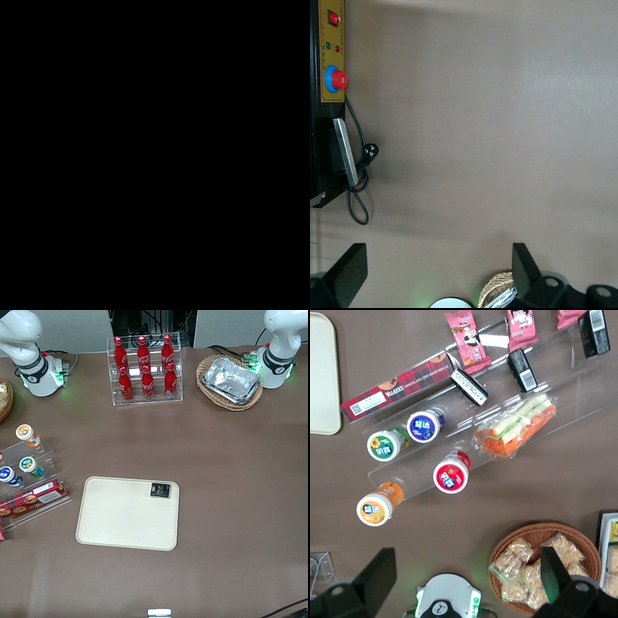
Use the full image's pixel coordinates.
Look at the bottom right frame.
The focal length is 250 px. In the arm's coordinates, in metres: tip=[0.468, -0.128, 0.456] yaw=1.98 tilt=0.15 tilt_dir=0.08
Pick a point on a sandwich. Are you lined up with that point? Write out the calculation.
Sandwich: at (516, 427)
Spot straight below the gripper: (488, 453)
Offset right in the picture ≈ 0.045 m
Offset up in the picture ≈ 0.046 m
Picture right, in the arm's axes = (cos(yaw), sin(yaw)) = (cos(1.98), sin(1.98)) = (-0.398, 0.917)
Picture up, in the arm's axes = (-sin(yaw), cos(yaw)) = (-0.917, -0.398)
Move = offset right · picture right + offset up · picture up = 0.045 · (-0.398, 0.917) + 0.046 · (-0.917, -0.398) = (-0.060, 0.023) m
New position = tip + move = (0.468, -0.128) + (-0.060, 0.023) = (0.408, -0.105) m
Distance to move = √((-0.060)² + 0.023²) = 0.064 m
Lined up (within 0.02 m)? 0.064 ≥ 0.02, so no
